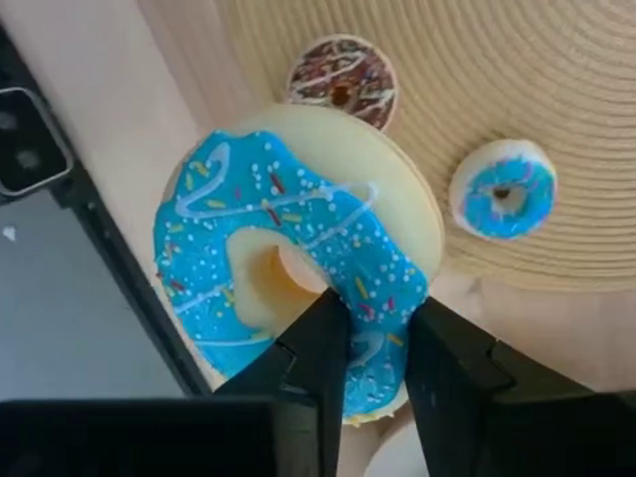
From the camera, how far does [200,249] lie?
10.6 centimetres

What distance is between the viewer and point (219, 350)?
0.116 metres

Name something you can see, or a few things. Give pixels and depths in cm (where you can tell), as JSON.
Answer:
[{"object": "chocolate sprinkled donut", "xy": [341, 77], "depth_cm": 18.2}, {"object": "large blue-iced donut", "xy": [289, 264]}, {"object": "small blue donut", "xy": [502, 190], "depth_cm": 20.1}]

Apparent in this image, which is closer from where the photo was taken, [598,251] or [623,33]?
[623,33]

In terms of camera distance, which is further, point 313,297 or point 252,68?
point 252,68

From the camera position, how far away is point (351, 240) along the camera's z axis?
0.289 ft

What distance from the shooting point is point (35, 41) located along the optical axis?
20.7cm

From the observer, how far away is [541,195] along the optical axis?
7.71 inches

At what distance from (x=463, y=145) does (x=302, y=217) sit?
13.9 centimetres

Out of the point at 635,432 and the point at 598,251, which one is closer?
the point at 635,432

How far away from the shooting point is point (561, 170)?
0.203 meters

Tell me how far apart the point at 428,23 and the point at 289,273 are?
0.436 ft

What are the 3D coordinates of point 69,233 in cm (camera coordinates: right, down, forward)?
(-14.0, -0.3, 25.0)

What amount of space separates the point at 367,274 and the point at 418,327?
15 mm

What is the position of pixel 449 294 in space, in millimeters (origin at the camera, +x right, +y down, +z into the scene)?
(75, 32, 243)

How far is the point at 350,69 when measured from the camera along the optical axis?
181 millimetres

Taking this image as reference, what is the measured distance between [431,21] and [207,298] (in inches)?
5.92

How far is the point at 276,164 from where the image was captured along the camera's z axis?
0.300 ft
